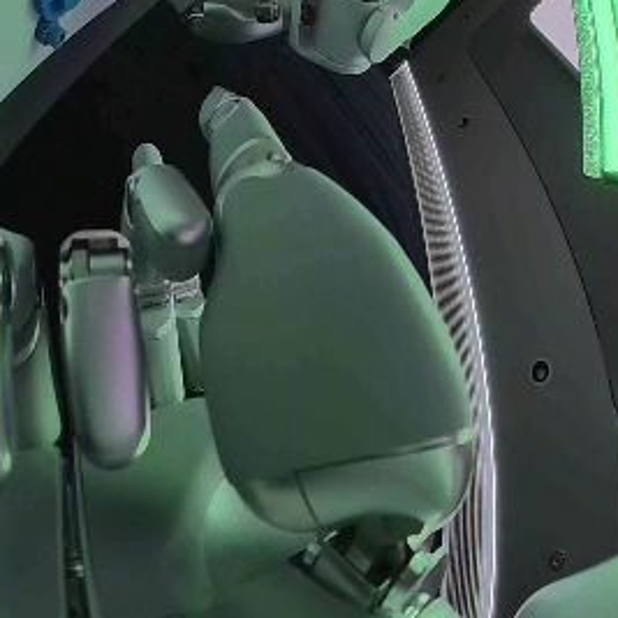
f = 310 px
### Tell me if the surface at (x=420, y=151) is farther away than the surface at (x=313, y=142). True or false?
true

### How far from the camera would you say the surface at (x=438, y=177) is? Reply in plain English.
Estimated at 6 ft.

### Camera distance of the surface at (x=498, y=114)? Reply in plain English.
Estimated at 6 ft.

### Which object lies further away from the lens, the surface at (x=401, y=98) or the surface at (x=466, y=56)? Reply in plain English.
The surface at (x=401, y=98), I'd say.

### The surface at (x=366, y=133) is how far from the surface at (x=313, y=142)? Reply in plain English.
2 ft or so.

